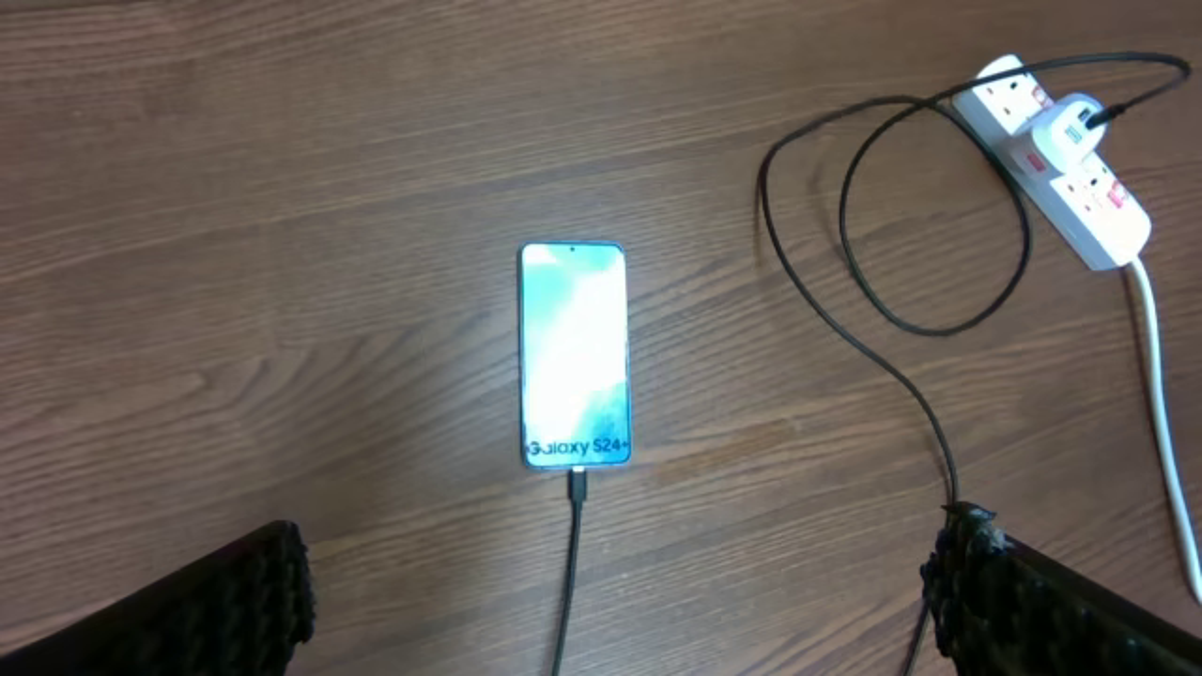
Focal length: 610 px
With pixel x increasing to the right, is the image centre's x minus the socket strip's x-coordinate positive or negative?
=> Negative
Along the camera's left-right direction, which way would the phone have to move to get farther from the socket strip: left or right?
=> Left
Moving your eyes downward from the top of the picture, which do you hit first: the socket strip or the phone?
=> The socket strip
